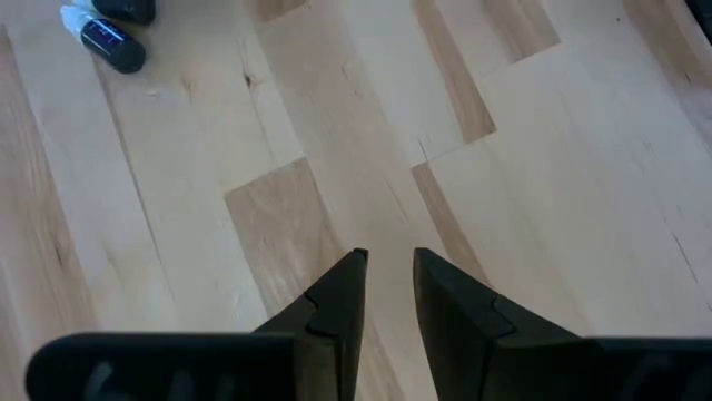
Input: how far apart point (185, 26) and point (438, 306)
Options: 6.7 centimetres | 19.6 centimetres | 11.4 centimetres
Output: 19.6 centimetres
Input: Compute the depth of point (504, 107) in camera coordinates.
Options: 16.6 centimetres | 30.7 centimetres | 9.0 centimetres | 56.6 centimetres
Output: 16.6 centimetres
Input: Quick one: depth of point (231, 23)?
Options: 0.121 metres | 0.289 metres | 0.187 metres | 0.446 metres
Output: 0.187 metres
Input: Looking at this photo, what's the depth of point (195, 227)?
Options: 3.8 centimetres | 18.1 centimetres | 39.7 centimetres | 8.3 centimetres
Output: 18.1 centimetres
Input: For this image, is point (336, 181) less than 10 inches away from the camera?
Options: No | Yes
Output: Yes
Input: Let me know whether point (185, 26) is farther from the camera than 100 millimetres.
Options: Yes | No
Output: Yes
